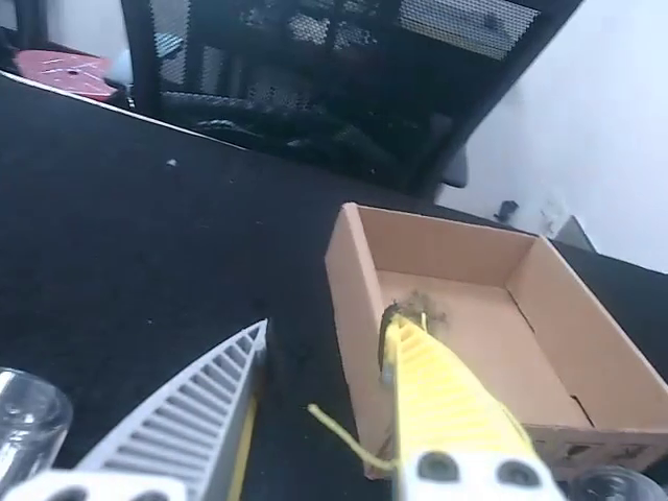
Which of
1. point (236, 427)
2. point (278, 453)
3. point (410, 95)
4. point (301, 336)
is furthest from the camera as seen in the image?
point (410, 95)

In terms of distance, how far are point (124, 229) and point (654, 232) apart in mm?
1136

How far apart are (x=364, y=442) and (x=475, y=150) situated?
1840 millimetres

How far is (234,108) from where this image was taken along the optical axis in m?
0.659

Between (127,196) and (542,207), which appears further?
(542,207)

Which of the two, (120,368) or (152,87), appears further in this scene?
(152,87)

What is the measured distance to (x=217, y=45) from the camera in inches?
23.88

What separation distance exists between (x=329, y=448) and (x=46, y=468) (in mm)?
122

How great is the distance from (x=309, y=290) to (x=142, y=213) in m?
0.130

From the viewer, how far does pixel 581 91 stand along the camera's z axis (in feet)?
4.700

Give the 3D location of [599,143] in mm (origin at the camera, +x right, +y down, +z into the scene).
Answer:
(760, -275, 1310)

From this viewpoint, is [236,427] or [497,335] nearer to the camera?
[236,427]

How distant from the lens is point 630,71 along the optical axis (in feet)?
4.032

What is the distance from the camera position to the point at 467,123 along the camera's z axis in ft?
1.954

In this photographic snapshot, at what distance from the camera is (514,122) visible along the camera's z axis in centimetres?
175.9

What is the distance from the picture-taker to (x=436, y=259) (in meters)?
0.347

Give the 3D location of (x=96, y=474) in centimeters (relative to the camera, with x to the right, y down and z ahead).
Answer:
(-3.5, 3.5, 7.3)

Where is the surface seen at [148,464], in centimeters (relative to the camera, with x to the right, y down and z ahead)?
(-2.9, 3.7, 7.9)

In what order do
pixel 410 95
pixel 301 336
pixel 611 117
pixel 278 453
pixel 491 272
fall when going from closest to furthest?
pixel 278 453, pixel 301 336, pixel 491 272, pixel 410 95, pixel 611 117

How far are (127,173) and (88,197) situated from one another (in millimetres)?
43

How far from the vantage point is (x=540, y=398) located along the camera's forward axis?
29.6 cm

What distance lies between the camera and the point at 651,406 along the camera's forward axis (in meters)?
0.247

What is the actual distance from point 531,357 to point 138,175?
1.033 ft
